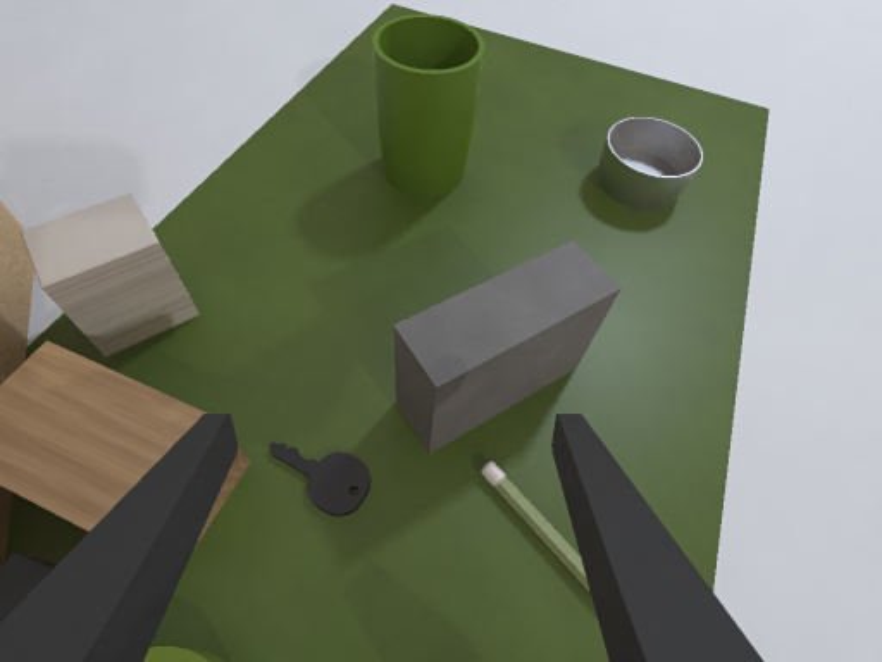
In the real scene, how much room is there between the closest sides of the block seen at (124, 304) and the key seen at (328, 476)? 3.3 inches
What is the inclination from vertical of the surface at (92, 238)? 90 deg
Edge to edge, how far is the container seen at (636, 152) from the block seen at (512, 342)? 4.4 inches
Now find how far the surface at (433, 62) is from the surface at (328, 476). 9.4 inches
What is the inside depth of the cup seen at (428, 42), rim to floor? 3.1 inches
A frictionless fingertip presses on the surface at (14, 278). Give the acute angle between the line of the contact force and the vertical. 90 deg
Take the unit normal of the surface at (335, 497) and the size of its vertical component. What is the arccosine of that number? 0 deg
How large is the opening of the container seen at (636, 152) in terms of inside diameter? 2.2 inches
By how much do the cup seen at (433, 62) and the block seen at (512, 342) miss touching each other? 4.2 inches
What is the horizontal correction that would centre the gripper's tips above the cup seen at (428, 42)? 8.6 inches
